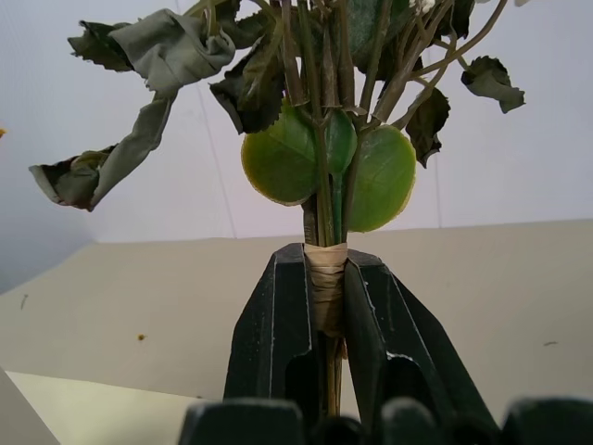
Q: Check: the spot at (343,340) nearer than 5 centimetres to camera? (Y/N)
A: N
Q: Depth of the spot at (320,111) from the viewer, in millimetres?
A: The range from the camera to the spot at (320,111) is 84 millimetres.
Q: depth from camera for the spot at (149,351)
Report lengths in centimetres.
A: The z-distance from the camera to the spot at (149,351) is 44.8 centimetres.
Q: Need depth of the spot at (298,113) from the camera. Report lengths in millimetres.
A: Seen from the camera, the spot at (298,113) lies at a depth of 85 millimetres.
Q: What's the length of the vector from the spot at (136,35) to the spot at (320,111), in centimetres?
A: The spot at (136,35) and the spot at (320,111) are 4.1 centimetres apart.
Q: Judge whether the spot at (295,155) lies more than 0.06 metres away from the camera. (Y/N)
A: Y
